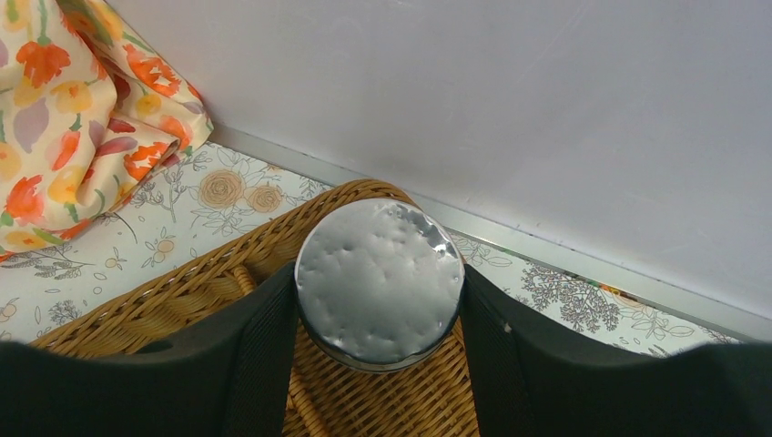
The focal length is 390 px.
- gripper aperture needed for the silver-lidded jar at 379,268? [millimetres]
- 54 millimetres
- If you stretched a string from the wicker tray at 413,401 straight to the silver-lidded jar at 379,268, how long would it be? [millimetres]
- 179 millimetres
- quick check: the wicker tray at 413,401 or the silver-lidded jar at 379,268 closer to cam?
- the silver-lidded jar
